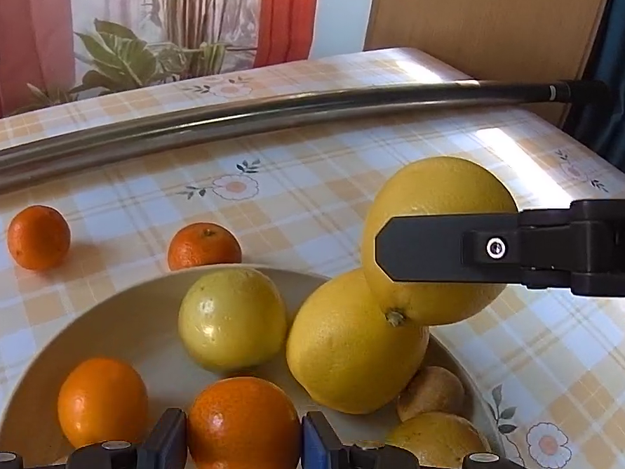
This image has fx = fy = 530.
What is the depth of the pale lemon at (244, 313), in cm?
22.0
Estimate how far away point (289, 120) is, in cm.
39.4
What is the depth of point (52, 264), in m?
0.269
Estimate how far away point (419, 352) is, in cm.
19.7
